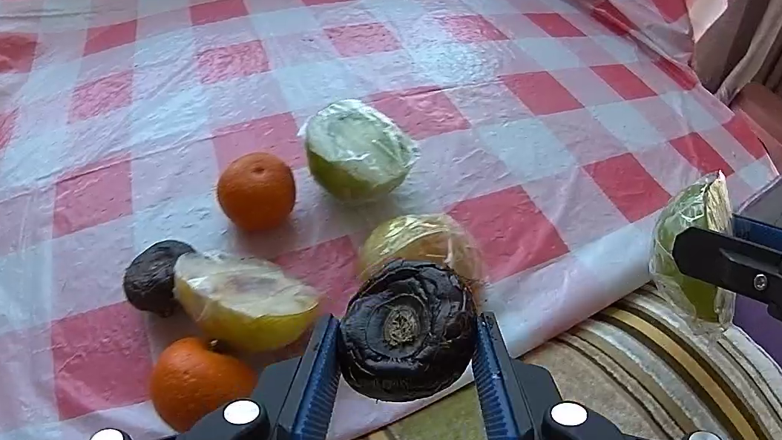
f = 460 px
I'm trying to figure out which is smaller in real life, the dark wrinkled fruit seen at (x=408, y=330) or the green fruit seen at (x=359, y=156). Which is it?
the dark wrinkled fruit

Going by the photo, to move the orange seen at (x=194, y=380) to where the dark wrinkled fruit seen at (x=408, y=330) is, would you go right or left?
right

Given that the green fruit seen at (x=359, y=156) won't move, must the red checked cloth seen at (x=37, y=92) go left or right to reach it?
right

quick depth q: does the green fruit seen at (x=359, y=156) need to go farther from the cam or closer to the cam to get to the orange seen at (x=194, y=380)?
closer

